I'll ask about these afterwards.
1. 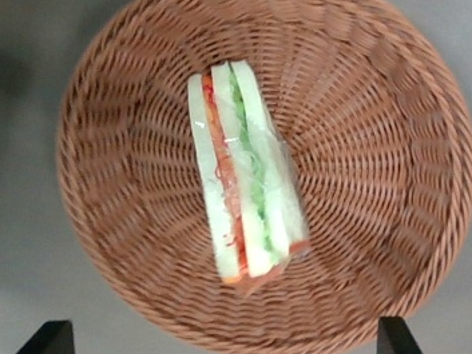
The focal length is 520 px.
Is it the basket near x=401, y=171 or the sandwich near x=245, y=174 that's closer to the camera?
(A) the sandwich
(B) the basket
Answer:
A
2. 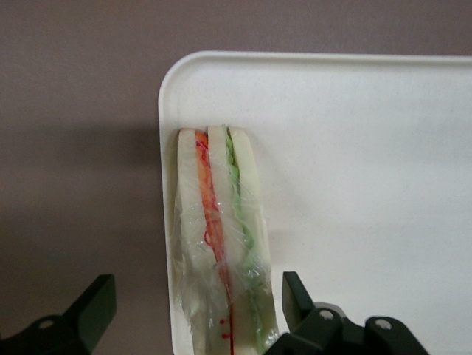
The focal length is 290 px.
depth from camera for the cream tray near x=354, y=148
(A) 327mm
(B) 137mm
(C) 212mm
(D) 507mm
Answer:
C
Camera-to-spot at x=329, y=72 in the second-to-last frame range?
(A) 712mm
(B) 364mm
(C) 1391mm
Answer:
B
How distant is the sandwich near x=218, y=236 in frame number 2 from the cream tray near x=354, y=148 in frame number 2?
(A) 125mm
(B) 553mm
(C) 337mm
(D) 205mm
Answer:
A
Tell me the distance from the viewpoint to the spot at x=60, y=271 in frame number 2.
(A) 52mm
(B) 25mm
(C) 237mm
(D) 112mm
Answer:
C
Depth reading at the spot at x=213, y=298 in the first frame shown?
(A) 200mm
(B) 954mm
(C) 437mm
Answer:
C
